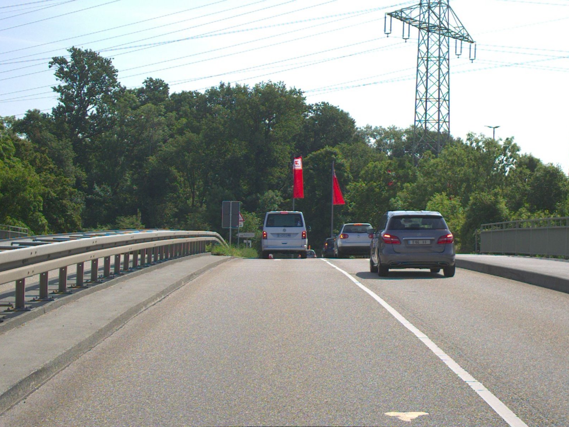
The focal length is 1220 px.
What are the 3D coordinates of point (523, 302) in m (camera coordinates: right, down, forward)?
(3.74, 1.39, 19.07)

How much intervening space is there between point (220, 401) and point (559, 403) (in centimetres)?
253

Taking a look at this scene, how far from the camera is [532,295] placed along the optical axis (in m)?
21.1

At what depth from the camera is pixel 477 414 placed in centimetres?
861

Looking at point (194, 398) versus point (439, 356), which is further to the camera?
point (439, 356)

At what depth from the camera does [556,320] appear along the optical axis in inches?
625

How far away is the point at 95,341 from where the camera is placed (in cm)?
1210

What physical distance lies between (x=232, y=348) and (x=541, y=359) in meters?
3.10

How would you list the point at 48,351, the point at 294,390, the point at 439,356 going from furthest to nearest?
the point at 439,356 > the point at 48,351 > the point at 294,390

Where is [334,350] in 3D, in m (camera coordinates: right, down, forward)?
(0.51, 1.38, 12.42)

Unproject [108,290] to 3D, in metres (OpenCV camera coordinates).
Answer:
(-2.64, 1.14, 18.34)

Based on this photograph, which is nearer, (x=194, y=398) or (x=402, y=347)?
(x=194, y=398)

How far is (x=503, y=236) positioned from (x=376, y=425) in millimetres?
40056

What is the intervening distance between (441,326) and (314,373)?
482 cm

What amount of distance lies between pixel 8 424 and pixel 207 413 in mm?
1452

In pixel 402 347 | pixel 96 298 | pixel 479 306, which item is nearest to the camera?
pixel 402 347

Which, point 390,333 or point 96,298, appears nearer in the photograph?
point 390,333

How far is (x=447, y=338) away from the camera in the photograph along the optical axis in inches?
533

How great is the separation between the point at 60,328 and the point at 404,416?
520 centimetres

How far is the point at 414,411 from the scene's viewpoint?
876cm

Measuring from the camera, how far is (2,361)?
9985 millimetres

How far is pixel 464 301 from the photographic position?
19.4m

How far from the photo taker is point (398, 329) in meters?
14.6
